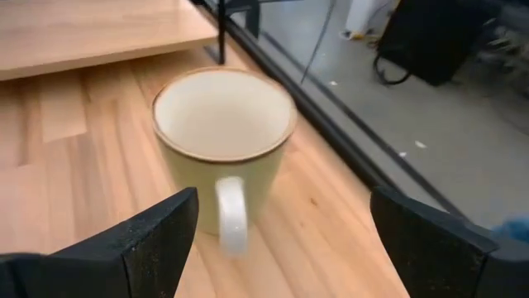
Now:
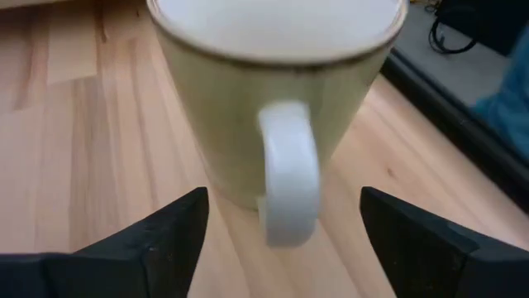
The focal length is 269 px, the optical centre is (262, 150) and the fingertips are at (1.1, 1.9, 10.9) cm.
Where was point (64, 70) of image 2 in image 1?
[57, 129]
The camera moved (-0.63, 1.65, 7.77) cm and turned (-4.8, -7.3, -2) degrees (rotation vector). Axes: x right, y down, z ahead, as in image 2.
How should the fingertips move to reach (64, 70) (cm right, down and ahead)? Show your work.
Match in image 1: (57, 129)
Lens distortion: small
Without the rotation = (57, 129) rotated by (4.8, 7.3, 2) degrees = (106, 103)
Parallax in x = 106 - 64 = 42 px
Pixels from centre = 106 - 262 = -156 px
Depth = (focal length * move right - pixels from centre * move ahead) / parallax = (269 * (-0.63) - (-156) * 7.77) / 42 = (-169.47 - (-1212.12)) / 42 = 1042.65 / 42 = 24.8 cm
Right of the camera ~ -18.5 cm
Down from the camera ~ -7.4 cm
From the fingertips = (right, down, depth) - fingertips = (-18.5, -7.4, 24.8) - (1.1, 1.9, 10.9) = (-19.6, -9.3, 13.9) cm
If I closed now, would that point be between the fingertips? no
